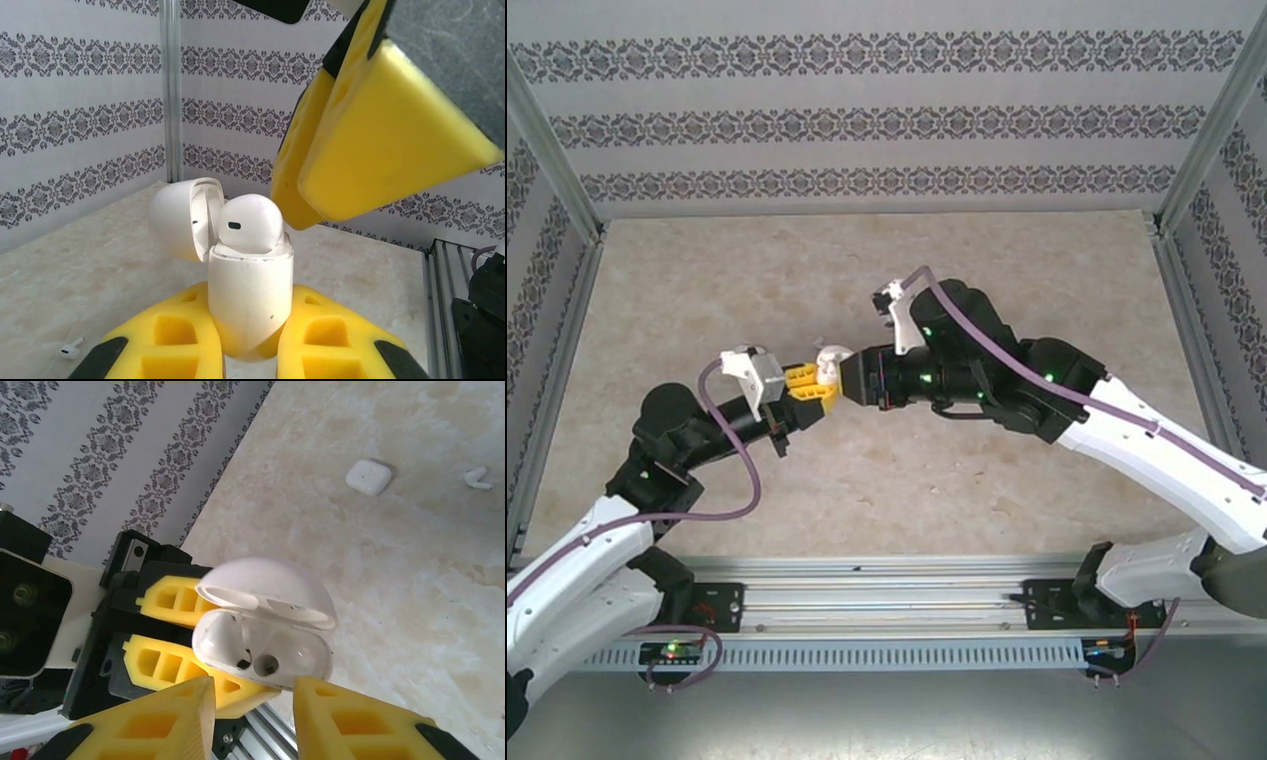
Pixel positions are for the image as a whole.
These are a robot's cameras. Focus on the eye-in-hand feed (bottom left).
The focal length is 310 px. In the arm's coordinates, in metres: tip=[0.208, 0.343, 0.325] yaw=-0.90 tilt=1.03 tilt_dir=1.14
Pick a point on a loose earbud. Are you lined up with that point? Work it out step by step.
Loose earbud: pixel (477, 477)
Where the gripper would land if lowered vertically: (272, 692)
Offset right in the image: about 0.101 m
Offset up in the image: about 0.244 m
Image right, in the arm's axes = (cos(yaw), sin(yaw)) = (cos(-0.90), sin(-0.90)) = (0.622, -0.783)
Image up, in the arm's axes = (-sin(yaw), cos(yaw)) = (0.783, 0.622)
Move = offset right * image right + offset up * image up = 0.101 * (0.622, -0.783) + 0.244 * (0.783, 0.622) = (0.254, 0.073) m
Goal = tip + move = (0.208, 0.343) + (0.254, 0.073) = (0.462, 0.416) m
Length of the move = sqrt(0.254^2 + 0.073^2) = 0.264 m
Lined up (within 0.02 m)? 0.264 >= 0.02, so no
